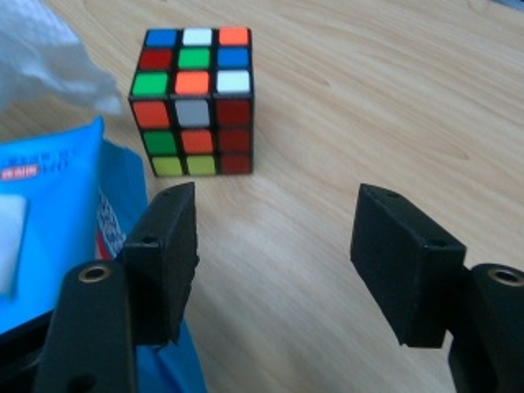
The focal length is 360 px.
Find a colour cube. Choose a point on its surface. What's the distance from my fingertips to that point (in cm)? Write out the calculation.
Where the fingertips would meet: at (268, 217), depth ≈ 11.2 cm
Colour cube: at (190, 92), depth ≈ 15.4 cm
Ahead = object depth - fingertip depth = 15.4 - 11.2 = 4.2 cm
Right of the fingertips ≈ -3.0 cm
Down from the fingertips ≈ -5.1 cm
Straight-line distance = sqrt(ahead^2 + right^2 + down^2) = sqrt(4.2^2 + (-3.0)^2 + (-5.1)^2) = 7.3 cm
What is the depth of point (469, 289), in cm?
6.6
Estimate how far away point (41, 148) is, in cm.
12.4
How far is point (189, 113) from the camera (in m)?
0.160
